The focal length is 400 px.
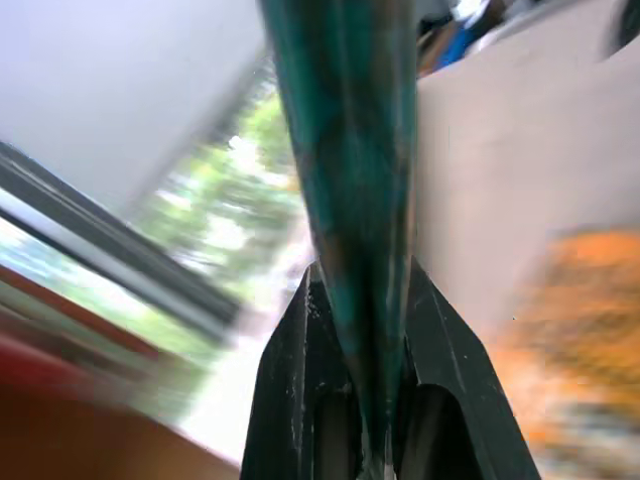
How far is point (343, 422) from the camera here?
60mm

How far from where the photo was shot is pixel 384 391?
67 millimetres

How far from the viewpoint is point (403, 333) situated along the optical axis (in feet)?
0.226

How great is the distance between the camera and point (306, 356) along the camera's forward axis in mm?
64

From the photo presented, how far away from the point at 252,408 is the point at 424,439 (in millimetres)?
28

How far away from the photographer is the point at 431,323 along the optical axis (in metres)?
0.070

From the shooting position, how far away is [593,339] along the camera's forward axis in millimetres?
315

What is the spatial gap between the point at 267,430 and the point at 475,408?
0.031 m

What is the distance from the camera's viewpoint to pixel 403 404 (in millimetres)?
65

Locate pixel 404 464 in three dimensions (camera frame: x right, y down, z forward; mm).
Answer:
(14, 38, 66)

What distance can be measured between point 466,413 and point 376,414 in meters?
0.015

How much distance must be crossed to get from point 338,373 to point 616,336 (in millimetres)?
335

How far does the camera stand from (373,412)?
6.7cm

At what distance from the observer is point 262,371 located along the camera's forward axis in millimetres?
64

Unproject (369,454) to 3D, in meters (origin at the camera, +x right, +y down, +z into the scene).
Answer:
(0.009, 0.037, 0.069)

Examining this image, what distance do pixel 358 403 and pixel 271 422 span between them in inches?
0.61

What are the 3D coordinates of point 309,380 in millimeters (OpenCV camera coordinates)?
(-2, 22, 61)
